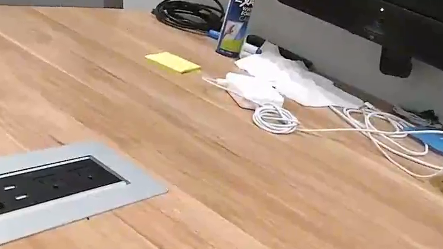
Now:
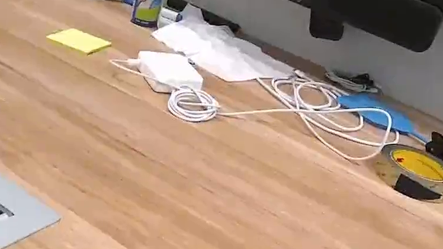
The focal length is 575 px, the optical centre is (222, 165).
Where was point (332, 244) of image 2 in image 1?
[401, 238]
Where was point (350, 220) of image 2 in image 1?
[417, 222]
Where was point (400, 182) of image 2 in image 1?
out of view
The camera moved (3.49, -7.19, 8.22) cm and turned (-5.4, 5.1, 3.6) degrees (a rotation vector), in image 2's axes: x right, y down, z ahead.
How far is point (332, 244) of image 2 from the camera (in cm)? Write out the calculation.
In image 1: (401, 238)
Lens distortion: small
With the camera's turn undone = (401, 238) rotated by (5.4, -5.1, -3.6) degrees = (348, 173)
Parallax in y = 173 - 244 = -71 px
Pixels from centre = 173 - 165 = 8 px
Depth = (focal length * move down - pixels from centre * move ahead) / parallax = (575 * (-7.19) - 8 * 8.22) / (-71) = (-4134.25 - 65.76) / (-71) = -4200.01 / (-71) = 59.2 cm
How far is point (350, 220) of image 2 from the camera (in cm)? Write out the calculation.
In image 1: (417, 222)
Lens distortion: small
With the camera's turn undone = (417, 222) rotated by (5.4, -5.1, -3.6) degrees = (362, 156)
Parallax in y = 156 - 220 = -64 px
Pixels from centre = 156 - 165 = -9 px
Depth = (focal length * move down - pixels from centre * move ahead) / parallax = (575 * (-7.19) - (-9) * 8.22) / (-64) = (-4134.25 - (-73.98)) / (-64) = -4060.27 / (-64) = 63.4 cm
